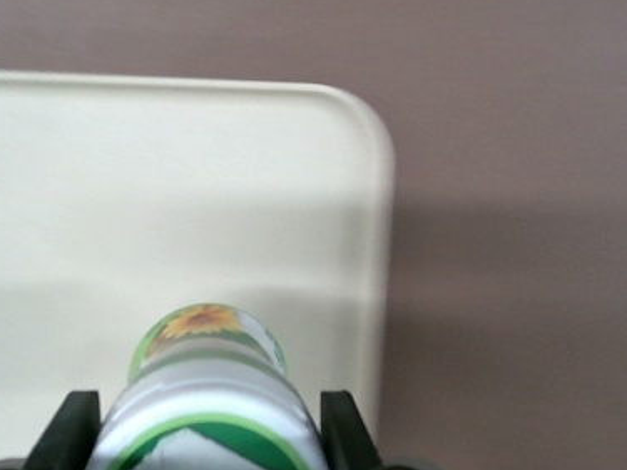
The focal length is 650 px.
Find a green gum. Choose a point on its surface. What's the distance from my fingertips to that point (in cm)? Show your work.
Where the fingertips would meet: at (213, 413), depth: about 15.5 cm
Green gum: at (201, 460), depth: about 13.1 cm
Forward = object depth - fingertip depth = 13.1 - 15.5 = -2.4 cm
Right of the fingertips: about -0.1 cm
Down from the fingertips: about 0.1 cm
Straight-line distance = sqrt(forward^2 + right^2 + down^2) = sqrt((-2.4)^2 + (-0.1)^2 + 0.1^2) = 2.4 cm
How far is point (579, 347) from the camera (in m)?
0.309
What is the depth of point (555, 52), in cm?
29.0
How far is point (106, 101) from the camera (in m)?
0.285
